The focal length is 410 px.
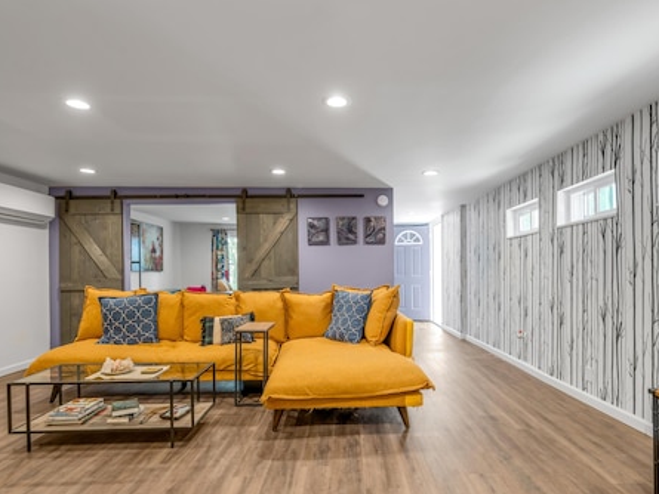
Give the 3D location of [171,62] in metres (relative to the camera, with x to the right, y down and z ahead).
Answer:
(-0.87, -1.02, 2.37)

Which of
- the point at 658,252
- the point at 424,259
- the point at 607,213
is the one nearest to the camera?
the point at 658,252

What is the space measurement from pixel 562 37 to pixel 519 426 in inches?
99.2

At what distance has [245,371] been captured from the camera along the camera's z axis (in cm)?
363

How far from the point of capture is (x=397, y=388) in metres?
2.74

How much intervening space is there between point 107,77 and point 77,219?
3.73 m

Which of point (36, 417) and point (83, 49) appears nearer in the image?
point (83, 49)

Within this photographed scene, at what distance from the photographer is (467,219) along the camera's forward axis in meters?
6.77

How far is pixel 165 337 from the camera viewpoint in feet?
13.5

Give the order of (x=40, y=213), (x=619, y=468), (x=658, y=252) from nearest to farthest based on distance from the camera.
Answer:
(x=619, y=468) < (x=658, y=252) < (x=40, y=213)

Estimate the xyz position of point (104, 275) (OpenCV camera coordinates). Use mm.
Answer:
(-2967, 397, 5569)

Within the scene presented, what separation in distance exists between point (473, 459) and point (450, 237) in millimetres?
5631

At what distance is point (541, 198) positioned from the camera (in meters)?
4.29

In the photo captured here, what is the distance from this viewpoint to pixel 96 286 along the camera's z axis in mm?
5576

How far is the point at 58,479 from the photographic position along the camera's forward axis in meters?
2.29

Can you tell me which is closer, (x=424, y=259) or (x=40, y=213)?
(x=40, y=213)

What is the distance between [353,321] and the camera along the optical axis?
378 cm

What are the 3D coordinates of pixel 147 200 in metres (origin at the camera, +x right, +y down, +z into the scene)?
(-2.44, -0.61, 5.69)

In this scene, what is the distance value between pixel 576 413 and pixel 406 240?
634cm

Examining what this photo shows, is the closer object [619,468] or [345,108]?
[619,468]

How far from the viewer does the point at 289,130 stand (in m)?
3.45

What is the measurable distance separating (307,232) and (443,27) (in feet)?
12.8

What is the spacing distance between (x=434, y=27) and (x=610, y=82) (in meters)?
1.30
